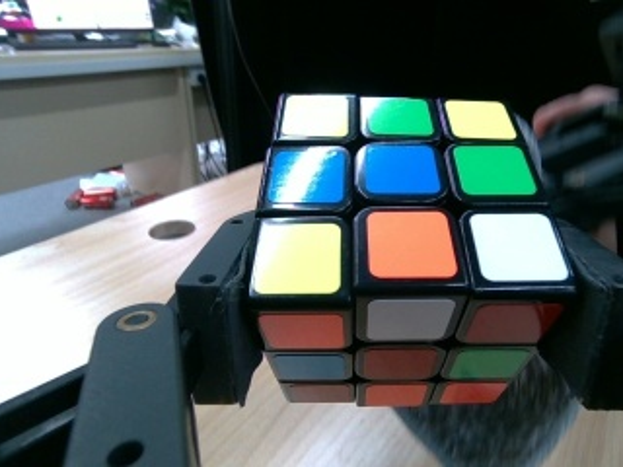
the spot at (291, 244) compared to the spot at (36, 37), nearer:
The spot at (291, 244).
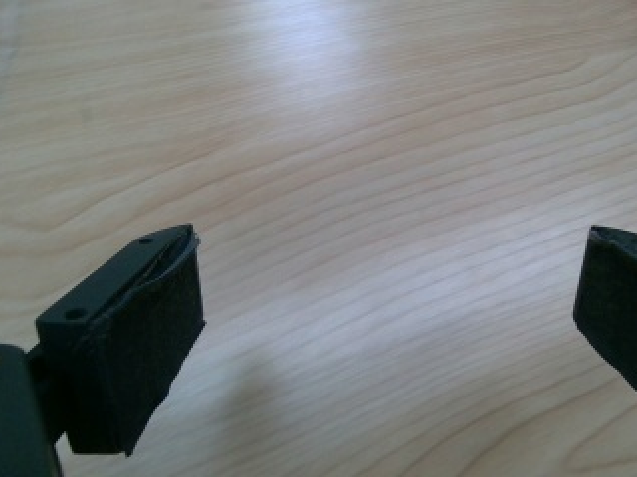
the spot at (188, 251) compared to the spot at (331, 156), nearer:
The spot at (188, 251).
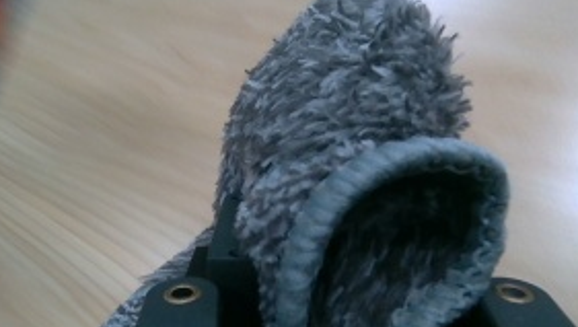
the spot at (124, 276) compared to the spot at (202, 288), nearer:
The spot at (202, 288).
